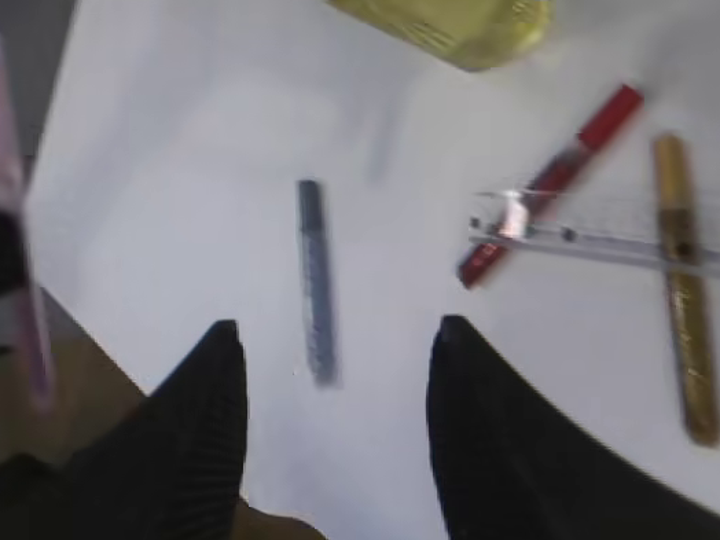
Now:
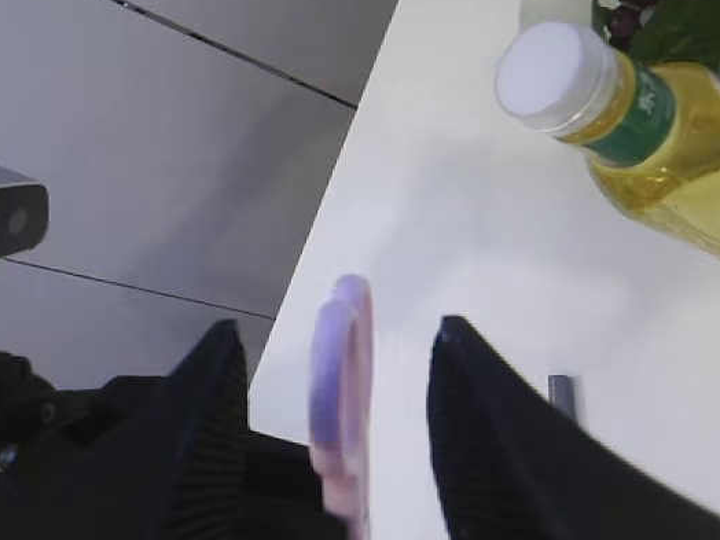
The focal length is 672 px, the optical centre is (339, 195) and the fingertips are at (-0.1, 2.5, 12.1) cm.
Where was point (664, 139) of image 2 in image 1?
out of view
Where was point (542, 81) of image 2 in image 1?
out of view
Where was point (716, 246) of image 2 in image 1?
[426, 41]
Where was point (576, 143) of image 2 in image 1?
out of view
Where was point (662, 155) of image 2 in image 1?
out of view
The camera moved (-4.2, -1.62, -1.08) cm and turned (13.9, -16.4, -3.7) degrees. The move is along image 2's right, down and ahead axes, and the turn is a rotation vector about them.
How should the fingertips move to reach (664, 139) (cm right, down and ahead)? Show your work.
Same point in image 1: out of view, so can't triangulate
Depth ~ 26.4 cm
Right of the camera ~ 12.6 cm
Down from the camera ~ -2.2 cm
From the fingertips = (right, down, depth) - fingertips = (12.6, -2.2, 26.4) - (-0.1, 2.5, 12.1) = (12.7, -4.7, 14.3) cm
If I closed now, would that point be between the fingertips? no
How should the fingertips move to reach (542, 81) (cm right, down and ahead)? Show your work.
Same point in image 1: out of view, so can't triangulate
Depth ~ 24.8 cm
Right of the camera = (x - centre x) * depth / focal length = (542 - 339) * 24.8 / 672 = 7.5 cm
Down from the camera = (y - centre y) * depth / focal length = (81 - 195) * 24.8 / 672 = -4.2 cm
From the fingertips = (right, down, depth) - fingertips = (7.5, -4.2, 24.8) - (-0.1, 2.5, 12.1) = (7.6, -6.7, 12.7) cm
If I closed now, would that point be between the fingertips? no
